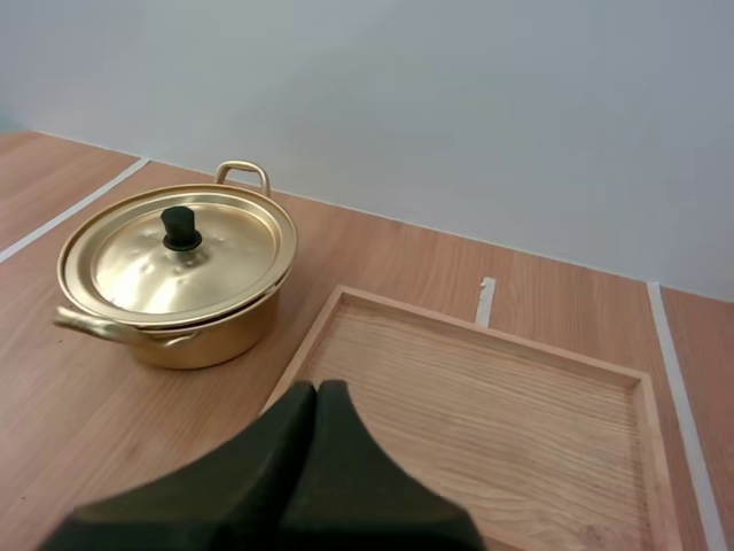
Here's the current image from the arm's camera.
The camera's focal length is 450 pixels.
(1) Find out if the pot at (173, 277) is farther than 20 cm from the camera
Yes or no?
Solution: Yes
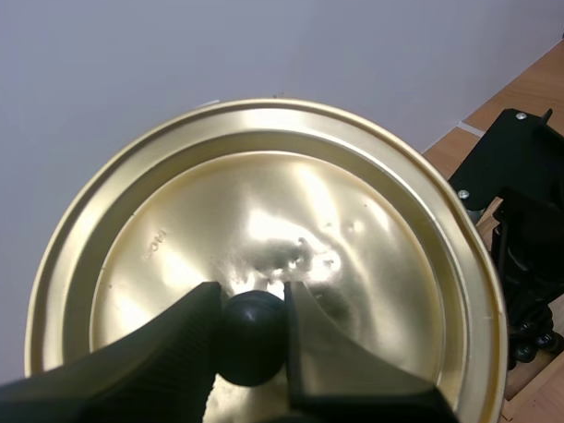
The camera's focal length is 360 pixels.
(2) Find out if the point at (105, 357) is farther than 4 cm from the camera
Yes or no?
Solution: Yes
